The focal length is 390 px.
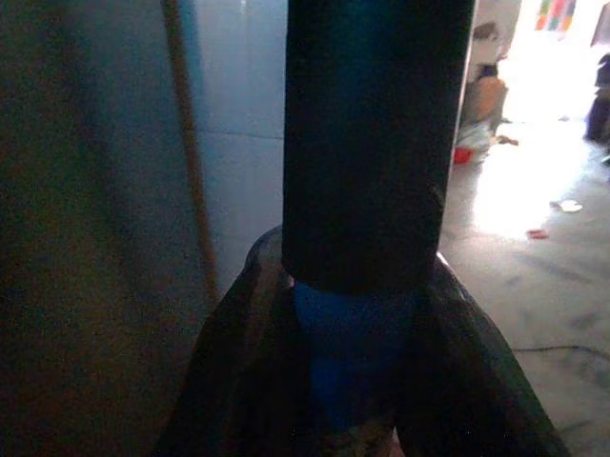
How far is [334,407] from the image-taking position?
68mm

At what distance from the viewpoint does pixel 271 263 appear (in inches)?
2.63

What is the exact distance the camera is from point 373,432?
72 mm

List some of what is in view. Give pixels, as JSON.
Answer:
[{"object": "black grip", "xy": [376, 143]}]

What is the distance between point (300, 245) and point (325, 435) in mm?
37

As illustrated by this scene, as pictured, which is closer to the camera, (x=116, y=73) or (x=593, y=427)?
(x=116, y=73)

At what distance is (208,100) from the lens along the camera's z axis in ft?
2.229

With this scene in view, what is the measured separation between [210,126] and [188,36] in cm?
14.9

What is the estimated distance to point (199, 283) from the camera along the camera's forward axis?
791mm

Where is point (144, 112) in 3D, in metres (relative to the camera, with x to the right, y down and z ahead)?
(-0.244, -0.168, 0.584)

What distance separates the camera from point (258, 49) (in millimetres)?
612

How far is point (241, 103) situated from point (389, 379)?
65.3 cm

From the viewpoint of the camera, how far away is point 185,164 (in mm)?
699

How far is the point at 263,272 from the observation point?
2.57 inches

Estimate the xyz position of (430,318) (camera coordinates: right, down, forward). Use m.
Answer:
(0.020, 0.015, 0.062)

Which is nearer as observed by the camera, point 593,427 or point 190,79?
point 190,79

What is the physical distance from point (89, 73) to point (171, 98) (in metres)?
0.163

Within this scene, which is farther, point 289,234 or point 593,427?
point 593,427
